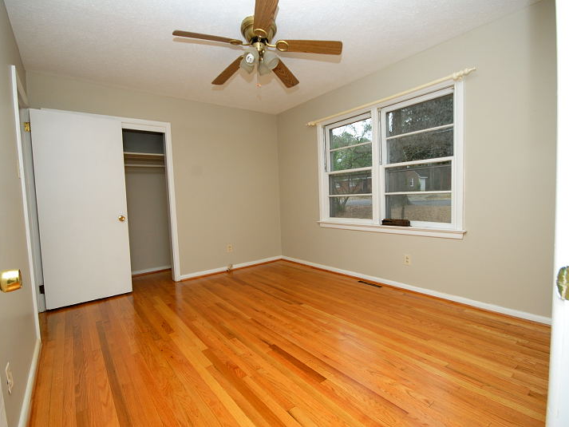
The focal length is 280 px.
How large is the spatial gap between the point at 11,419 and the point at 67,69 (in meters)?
3.18

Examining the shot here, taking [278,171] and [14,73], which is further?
[278,171]

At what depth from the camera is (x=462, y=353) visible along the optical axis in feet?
6.52

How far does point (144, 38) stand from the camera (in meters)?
2.41

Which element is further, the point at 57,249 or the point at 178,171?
the point at 178,171

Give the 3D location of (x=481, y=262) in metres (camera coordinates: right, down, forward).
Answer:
(1.84, 0.46, 2.66)

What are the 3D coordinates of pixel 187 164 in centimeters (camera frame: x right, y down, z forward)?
(-140, -71, 391)

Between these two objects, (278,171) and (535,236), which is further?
(278,171)

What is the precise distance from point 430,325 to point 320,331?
944 millimetres

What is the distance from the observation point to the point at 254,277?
12.9 ft

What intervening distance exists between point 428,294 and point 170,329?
2647 millimetres

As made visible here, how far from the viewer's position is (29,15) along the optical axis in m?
2.04

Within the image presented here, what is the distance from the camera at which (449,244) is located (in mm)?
2855

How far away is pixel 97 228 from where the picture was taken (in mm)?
3132

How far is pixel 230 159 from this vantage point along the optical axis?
171 inches

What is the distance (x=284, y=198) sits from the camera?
484cm

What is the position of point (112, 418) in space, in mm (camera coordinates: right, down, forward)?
(-931, 1106, 1449)

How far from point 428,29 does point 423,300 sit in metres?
2.60

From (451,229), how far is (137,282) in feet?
13.0

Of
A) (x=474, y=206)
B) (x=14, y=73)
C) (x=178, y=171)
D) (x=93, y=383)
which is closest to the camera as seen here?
(x=93, y=383)

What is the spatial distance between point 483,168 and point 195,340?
9.68 feet

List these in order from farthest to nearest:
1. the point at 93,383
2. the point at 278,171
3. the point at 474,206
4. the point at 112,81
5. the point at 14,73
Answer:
the point at 278,171
the point at 112,81
the point at 474,206
the point at 14,73
the point at 93,383

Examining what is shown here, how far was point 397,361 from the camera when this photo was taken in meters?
1.91
